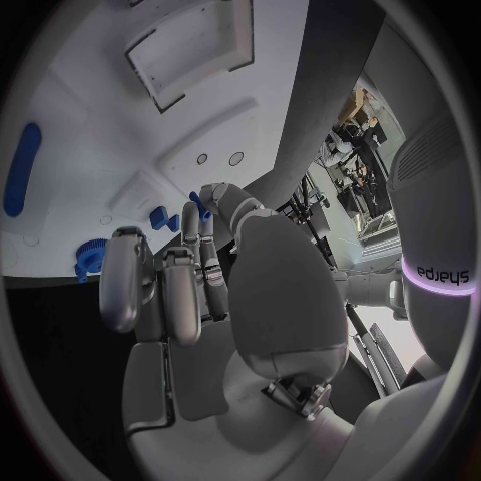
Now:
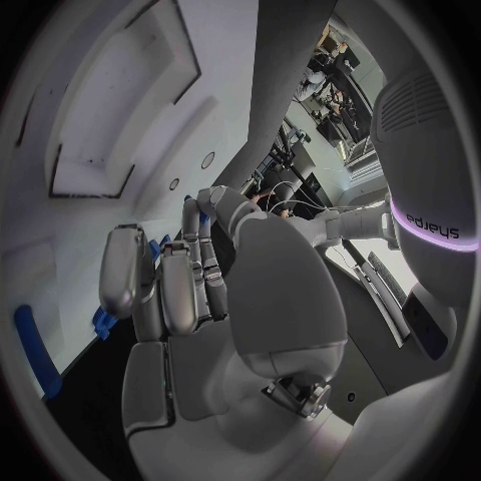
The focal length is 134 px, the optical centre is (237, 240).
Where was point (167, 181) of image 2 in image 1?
[197, 151]
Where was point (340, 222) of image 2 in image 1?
[347, 285]
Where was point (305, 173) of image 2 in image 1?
[319, 233]
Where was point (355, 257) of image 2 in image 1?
[356, 325]
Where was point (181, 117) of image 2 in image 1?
[227, 99]
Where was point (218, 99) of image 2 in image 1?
[258, 103]
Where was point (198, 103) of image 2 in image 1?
[242, 97]
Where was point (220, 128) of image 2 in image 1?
[253, 134]
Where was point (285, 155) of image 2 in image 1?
[303, 209]
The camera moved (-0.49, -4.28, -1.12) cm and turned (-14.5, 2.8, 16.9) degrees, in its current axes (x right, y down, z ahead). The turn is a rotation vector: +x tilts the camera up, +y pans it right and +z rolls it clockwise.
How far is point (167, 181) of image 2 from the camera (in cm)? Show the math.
Match in image 1: (197, 151)
Lens distortion: too large to triangulate
Estimated depth: about 11.5 cm
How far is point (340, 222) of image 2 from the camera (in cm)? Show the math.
Match in image 1: (347, 285)
Lens distortion: too large to triangulate
Estimated depth: about 47.9 cm
